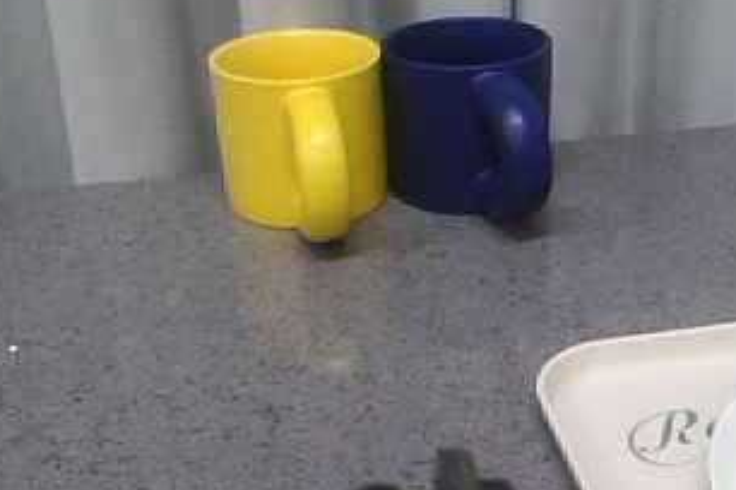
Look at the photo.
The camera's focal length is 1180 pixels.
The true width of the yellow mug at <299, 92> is 8 cm.
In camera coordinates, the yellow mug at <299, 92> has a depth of 57 cm.
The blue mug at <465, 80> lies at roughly 57 cm from the camera.
